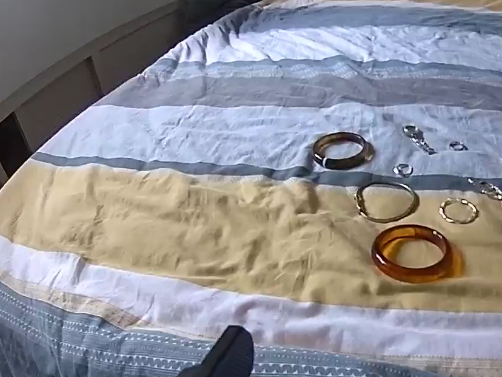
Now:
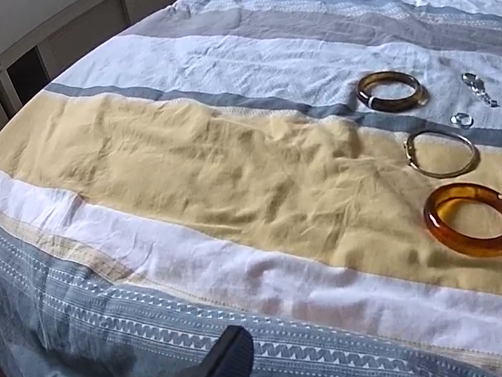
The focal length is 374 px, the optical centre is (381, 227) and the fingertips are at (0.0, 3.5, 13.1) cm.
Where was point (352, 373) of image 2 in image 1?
out of view
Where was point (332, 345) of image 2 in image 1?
[303, 361]
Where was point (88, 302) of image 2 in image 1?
[105, 345]
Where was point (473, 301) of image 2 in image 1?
[415, 318]
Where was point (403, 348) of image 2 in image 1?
[358, 360]
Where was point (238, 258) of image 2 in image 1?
[226, 301]
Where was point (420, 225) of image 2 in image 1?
[370, 263]
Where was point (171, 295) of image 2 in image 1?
[175, 335]
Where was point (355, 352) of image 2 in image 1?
[321, 365]
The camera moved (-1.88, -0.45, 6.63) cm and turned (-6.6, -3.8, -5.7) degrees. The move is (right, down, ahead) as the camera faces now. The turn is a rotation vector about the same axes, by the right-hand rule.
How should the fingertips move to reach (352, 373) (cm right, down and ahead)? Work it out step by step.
In image 1: out of view, so can't triangulate
Depth by eye ≈ 18.3 cm
Right of the camera ≈ -1.5 cm
Down from the camera ≈ 7.6 cm
From the fingertips = (right, down, depth) - fingertips = (-1.5, 7.6, 18.3) - (0.0, 3.5, 13.1) = (-1.5, 4.1, 5.2) cm
Would the fingertips close on that exact spot? no
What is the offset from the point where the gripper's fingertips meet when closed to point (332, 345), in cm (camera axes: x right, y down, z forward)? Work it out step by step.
In image 1: (303, 361)
Lens distortion: too large to triangulate
Depth by eye ≈ 19.7 cm
Right of the camera ≈ -2.7 cm
Down from the camera ≈ 6.5 cm
From the fingertips = (right, down, depth) - fingertips = (-2.7, 6.5, 19.7) - (0.0, 3.5, 13.1) = (-2.7, 3.0, 6.6) cm
Would the fingertips close on that exact spot? no
